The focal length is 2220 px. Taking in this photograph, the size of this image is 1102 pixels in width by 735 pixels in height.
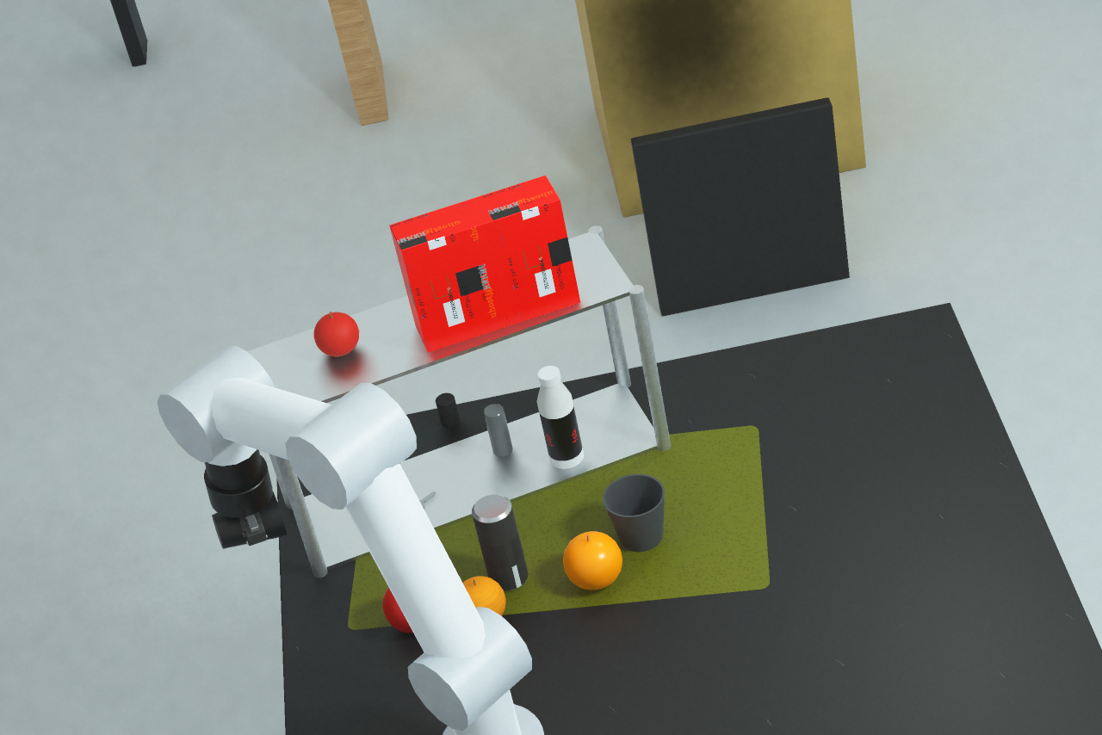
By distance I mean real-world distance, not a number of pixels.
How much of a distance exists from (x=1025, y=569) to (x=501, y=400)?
829 mm

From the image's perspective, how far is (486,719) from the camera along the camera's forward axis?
8.629ft

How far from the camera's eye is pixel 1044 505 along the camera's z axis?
13.877 ft

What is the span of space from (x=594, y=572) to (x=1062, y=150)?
8.515 feet

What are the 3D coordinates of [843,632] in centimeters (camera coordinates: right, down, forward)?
(36.8, 33.3, 279.8)

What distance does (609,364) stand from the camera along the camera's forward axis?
4771 mm

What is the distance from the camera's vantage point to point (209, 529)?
4.57 m

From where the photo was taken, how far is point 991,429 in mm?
3039

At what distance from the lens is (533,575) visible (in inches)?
116.86

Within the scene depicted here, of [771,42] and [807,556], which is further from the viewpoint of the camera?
[771,42]

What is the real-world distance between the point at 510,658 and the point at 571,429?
0.54 m

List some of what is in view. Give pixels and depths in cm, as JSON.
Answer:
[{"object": "can", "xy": [500, 541], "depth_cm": 289.1}, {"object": "cylinder", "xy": [448, 410], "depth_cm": 321.1}]

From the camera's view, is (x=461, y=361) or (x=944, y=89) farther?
(x=944, y=89)

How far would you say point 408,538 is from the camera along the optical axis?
2.52 meters

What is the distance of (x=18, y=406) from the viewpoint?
5.00m

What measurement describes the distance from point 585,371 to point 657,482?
1.82 meters

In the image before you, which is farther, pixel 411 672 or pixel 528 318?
pixel 528 318

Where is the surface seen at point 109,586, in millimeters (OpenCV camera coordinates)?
(-891, 442, 4490)
